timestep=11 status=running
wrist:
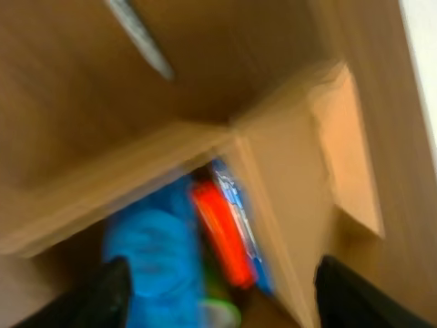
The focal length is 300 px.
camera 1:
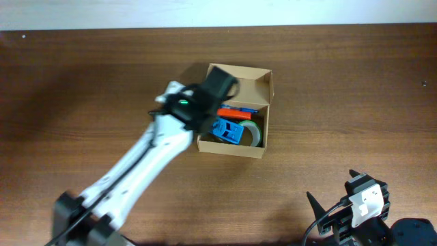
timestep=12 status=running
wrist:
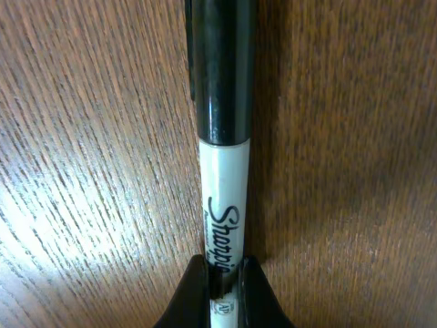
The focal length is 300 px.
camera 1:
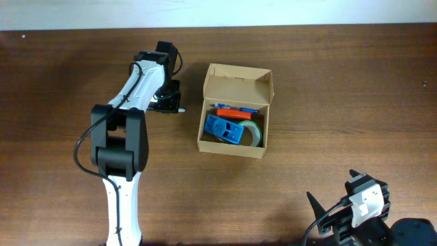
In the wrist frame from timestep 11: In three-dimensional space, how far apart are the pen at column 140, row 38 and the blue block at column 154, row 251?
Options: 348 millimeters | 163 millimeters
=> 163 millimeters
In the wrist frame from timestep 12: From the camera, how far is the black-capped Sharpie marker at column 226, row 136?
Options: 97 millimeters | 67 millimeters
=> 67 millimeters
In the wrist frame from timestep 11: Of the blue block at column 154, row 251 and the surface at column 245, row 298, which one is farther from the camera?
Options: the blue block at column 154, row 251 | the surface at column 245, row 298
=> the surface at column 245, row 298
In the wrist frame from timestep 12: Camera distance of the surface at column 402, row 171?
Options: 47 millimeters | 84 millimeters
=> 84 millimeters
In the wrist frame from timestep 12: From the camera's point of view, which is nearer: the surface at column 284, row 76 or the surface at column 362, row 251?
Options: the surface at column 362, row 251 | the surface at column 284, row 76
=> the surface at column 284, row 76
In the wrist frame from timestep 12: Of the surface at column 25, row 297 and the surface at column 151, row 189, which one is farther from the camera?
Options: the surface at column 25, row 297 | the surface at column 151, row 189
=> the surface at column 25, row 297
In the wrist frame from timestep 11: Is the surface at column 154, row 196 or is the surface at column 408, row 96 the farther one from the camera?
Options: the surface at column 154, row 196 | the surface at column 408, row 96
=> the surface at column 408, row 96
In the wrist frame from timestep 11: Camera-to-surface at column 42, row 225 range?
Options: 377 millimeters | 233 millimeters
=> 233 millimeters
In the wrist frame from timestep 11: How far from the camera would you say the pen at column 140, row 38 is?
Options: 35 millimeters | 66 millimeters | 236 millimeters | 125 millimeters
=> 236 millimeters
